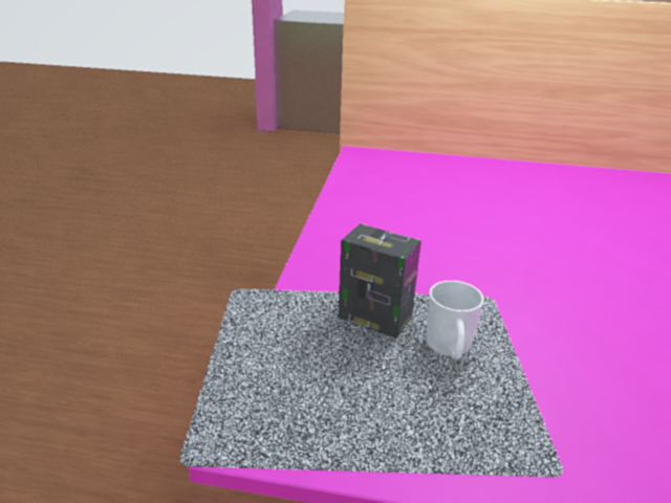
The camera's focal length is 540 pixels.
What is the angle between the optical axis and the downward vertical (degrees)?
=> 59°
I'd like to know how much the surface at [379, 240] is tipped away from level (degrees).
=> 0°
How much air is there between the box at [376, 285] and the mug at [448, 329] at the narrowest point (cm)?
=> 3.3 centimeters
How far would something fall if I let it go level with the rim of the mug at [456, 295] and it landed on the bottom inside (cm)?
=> 8.0 centimeters
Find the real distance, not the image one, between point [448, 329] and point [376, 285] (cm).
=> 12.4 centimeters
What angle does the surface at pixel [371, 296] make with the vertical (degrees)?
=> 0°
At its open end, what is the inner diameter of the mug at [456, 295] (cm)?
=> 7.5 centimeters
